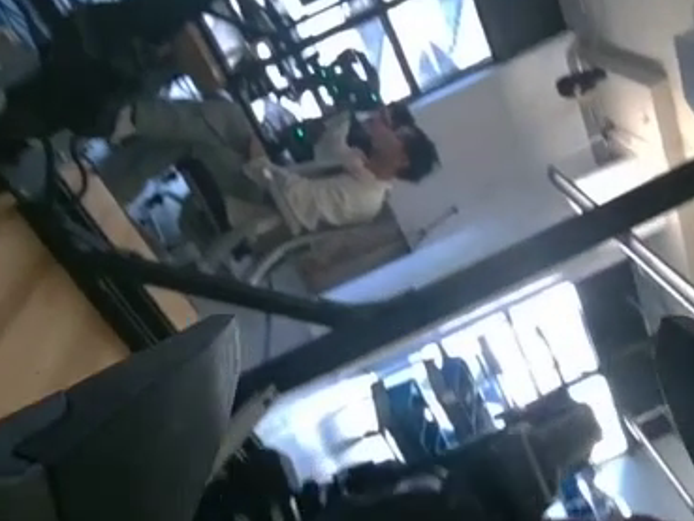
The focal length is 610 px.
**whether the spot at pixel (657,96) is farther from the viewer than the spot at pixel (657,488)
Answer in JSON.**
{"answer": false}

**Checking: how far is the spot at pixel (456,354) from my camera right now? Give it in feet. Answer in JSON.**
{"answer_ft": 15.7}

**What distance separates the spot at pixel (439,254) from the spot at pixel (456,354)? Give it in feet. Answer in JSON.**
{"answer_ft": 2.8}

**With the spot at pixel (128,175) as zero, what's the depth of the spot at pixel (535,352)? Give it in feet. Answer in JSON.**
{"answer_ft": 8.4}

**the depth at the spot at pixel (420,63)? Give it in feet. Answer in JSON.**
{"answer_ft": 13.7}

